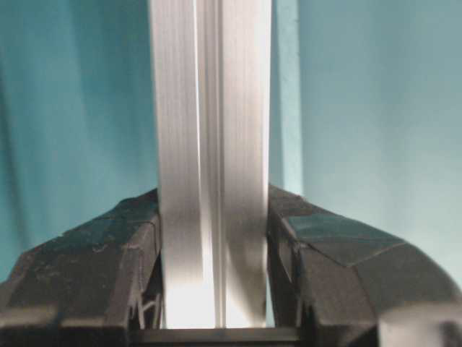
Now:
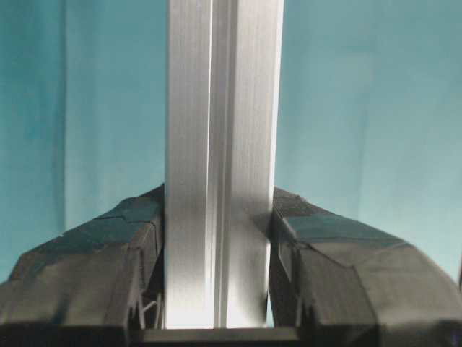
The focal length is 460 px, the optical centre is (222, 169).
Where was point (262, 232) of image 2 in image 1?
moved
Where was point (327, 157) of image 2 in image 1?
[450, 174]
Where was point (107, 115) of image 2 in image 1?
[92, 159]
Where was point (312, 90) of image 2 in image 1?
[412, 70]
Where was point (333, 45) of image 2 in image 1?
out of view
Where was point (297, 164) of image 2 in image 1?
[401, 193]
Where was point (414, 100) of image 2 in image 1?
out of view
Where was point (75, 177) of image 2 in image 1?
hidden
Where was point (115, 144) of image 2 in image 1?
[111, 201]
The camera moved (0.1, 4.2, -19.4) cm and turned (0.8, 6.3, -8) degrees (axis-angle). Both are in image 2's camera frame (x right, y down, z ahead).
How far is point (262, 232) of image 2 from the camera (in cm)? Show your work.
Same point in image 1: it moved, so can't triangulate
Depth ≈ 12.4 cm
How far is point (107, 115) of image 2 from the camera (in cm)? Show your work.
Same point in image 1: (92, 159)
Lens distortion: small
Without the rotation = (92, 159) rotated by (-0.8, -6.3, 8) degrees = (38, 143)
Disparity in x = 38 - 107 = -69 px
Pixels from centre = 38 - 222 = -184 px
Depth = (focal length × move right - pixels from centre × move ahead) / disparity = (460 × 0.1 - (-184) × (-19.4)) / (-69) = (46 - 3569.6) / (-69) = -3523.6 / (-69) = 51.1 cm
